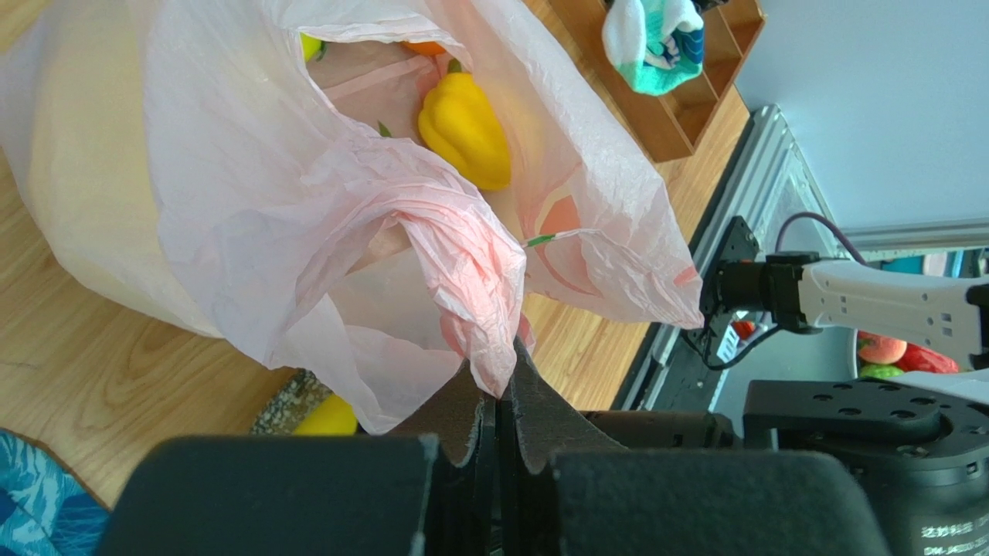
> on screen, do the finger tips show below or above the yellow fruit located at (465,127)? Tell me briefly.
In the image, the finger tips are below the yellow fruit located at (465,127).
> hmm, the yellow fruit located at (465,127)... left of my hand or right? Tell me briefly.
Should be left.
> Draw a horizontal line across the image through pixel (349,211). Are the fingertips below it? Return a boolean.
True.
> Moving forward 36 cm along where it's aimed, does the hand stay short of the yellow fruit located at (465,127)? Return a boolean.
False
